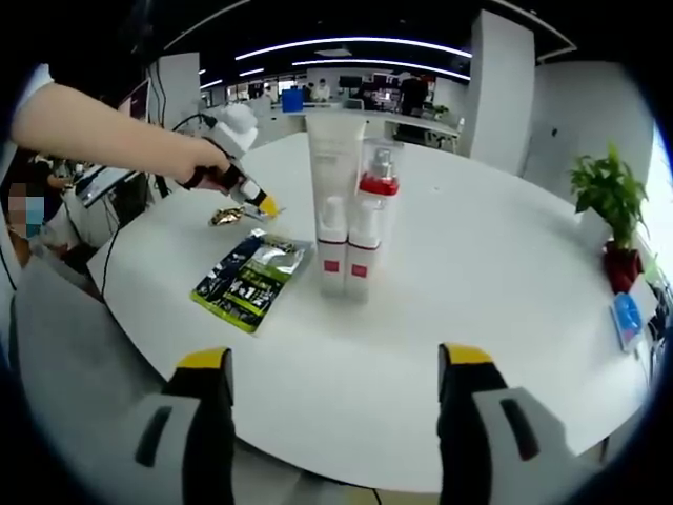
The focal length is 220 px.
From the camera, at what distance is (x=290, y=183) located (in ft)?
1.656

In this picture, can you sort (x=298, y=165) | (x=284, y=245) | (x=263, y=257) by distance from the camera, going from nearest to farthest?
(x=263, y=257)
(x=284, y=245)
(x=298, y=165)

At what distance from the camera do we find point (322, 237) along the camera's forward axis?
203mm

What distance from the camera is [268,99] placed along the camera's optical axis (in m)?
2.537

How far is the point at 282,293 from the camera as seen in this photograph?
0.254 meters

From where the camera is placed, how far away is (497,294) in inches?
9.74

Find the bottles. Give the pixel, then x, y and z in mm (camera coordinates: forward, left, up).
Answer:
(362,257), at (203, -25, -5)

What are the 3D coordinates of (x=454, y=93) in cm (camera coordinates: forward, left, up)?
(348.2, -272.4, 359.8)

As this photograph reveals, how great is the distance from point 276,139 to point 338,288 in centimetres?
281.3

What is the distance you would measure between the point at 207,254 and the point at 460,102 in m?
5.593

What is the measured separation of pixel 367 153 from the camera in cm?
19.3

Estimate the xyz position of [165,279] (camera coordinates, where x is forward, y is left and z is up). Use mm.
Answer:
(260, 254, -41)

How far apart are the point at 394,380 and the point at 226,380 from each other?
153 mm

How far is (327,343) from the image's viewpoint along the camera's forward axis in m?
0.206

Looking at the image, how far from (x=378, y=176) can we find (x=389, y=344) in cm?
16.5

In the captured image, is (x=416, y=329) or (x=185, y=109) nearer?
(x=416, y=329)

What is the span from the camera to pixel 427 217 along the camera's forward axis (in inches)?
15.65

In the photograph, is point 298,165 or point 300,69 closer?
point 298,165
